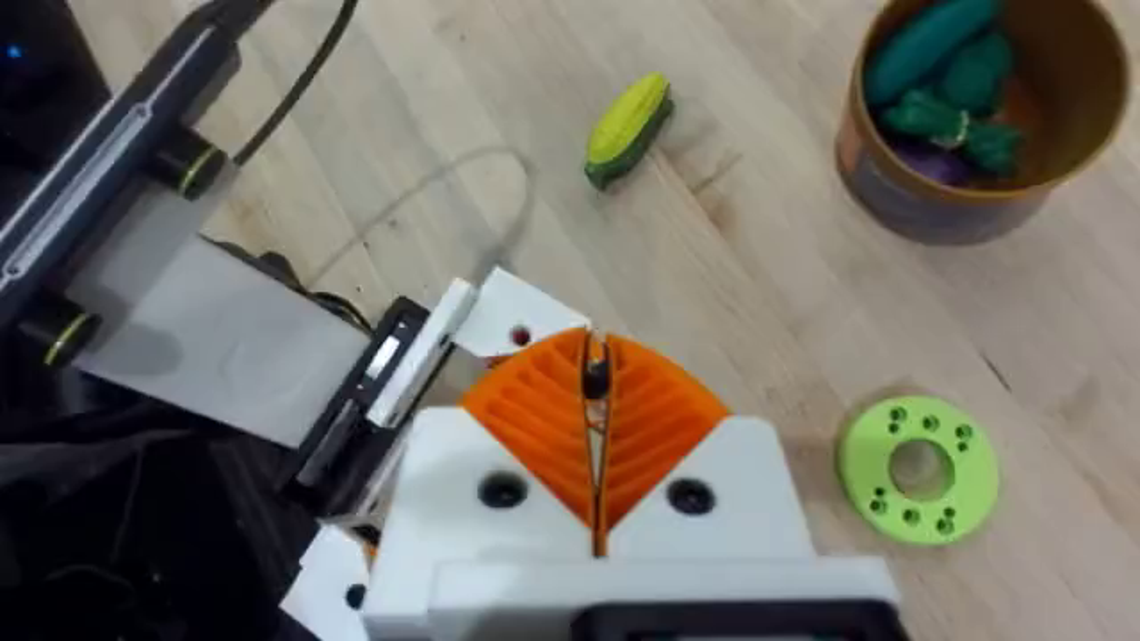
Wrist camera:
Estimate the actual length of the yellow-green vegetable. 8.9 cm
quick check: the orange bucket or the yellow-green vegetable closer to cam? the orange bucket
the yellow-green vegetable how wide 3.8 cm
